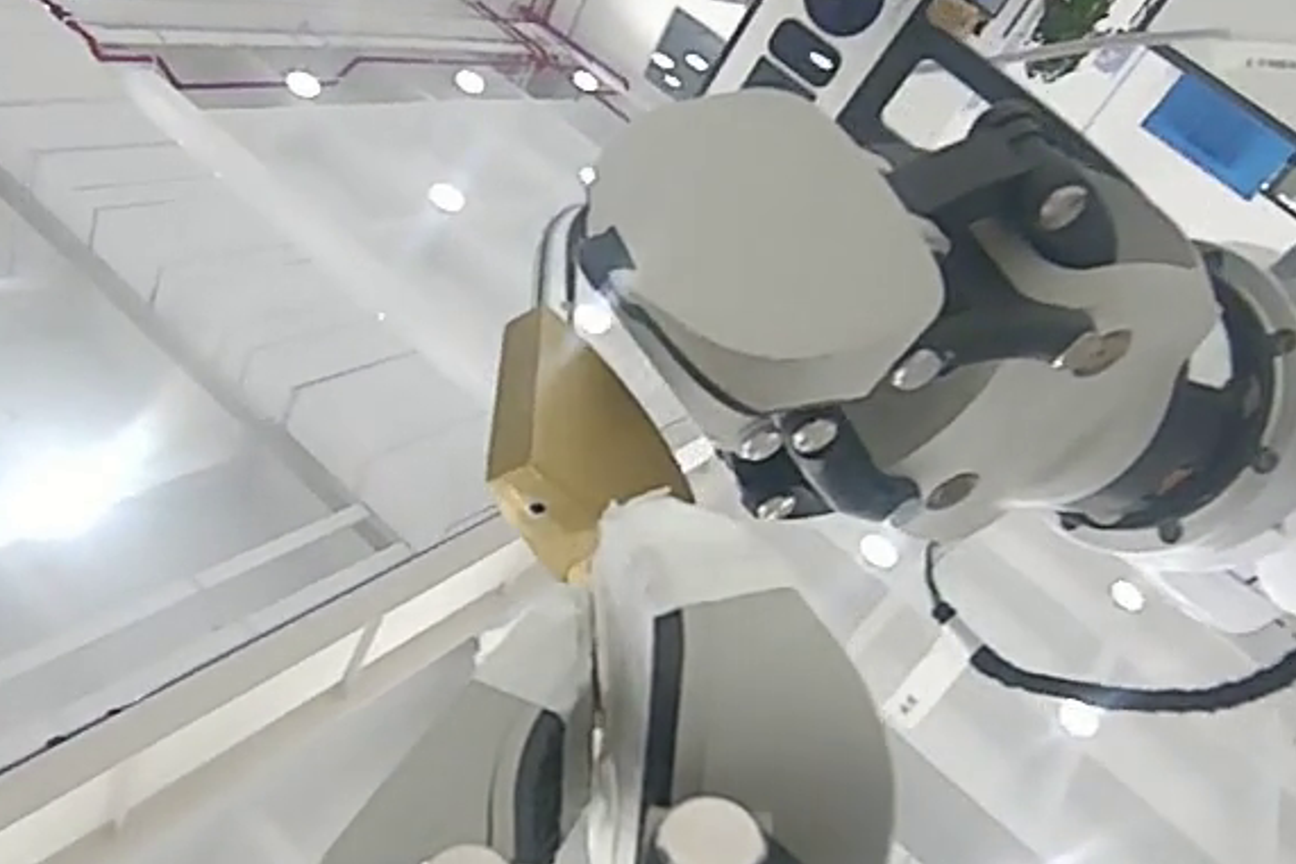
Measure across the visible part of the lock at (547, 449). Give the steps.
Actual span ≈ 2.6 cm
Opposite edges: (490, 496), (625, 388)
Apparent span = √((625 − 490)² + (496 − 388)²) = 173 px
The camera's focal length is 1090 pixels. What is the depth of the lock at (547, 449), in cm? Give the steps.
Distance from the camera = focal length × actual span / apparent span = 1090 × 2.6 / 173 = 16.4 cm
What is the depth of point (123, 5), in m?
5.740
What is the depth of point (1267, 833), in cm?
529.9
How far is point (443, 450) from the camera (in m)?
4.695
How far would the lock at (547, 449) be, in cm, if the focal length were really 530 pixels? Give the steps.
Distance from the camera = focal length × actual span / apparent span = 530 × 2.6 / 173 = 8.0 cm
